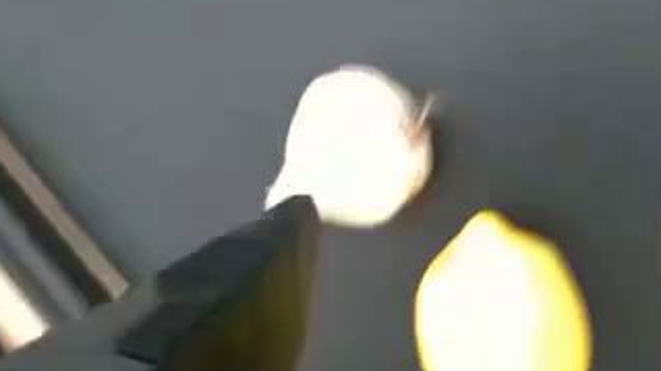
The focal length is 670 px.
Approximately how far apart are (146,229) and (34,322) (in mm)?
58

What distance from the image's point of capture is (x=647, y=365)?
0.238m

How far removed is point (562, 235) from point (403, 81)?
0.268 feet

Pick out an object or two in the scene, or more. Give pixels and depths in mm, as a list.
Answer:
- white garlic bulb (357, 146): 217 mm
- yellow lemon (504, 330): 207 mm

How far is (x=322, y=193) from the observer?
8.80 inches

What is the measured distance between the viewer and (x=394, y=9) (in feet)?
0.799

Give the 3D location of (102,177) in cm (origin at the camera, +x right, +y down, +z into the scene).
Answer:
(-9.2, -0.4, 29.2)

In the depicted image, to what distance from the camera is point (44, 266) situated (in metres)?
0.288

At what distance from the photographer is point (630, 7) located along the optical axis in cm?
21.9

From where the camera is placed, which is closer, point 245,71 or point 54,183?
point 245,71

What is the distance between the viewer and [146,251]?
29.1 centimetres

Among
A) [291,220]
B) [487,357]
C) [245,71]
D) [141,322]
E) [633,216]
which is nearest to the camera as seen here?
[141,322]

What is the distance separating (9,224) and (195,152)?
0.080 metres

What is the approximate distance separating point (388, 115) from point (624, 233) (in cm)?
9.7

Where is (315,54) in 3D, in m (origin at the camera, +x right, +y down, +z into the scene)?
(-0.005, -0.050, 0.256)

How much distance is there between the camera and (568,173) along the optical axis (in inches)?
9.25

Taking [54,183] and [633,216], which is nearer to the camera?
[633,216]

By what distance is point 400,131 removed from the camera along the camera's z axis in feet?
0.720
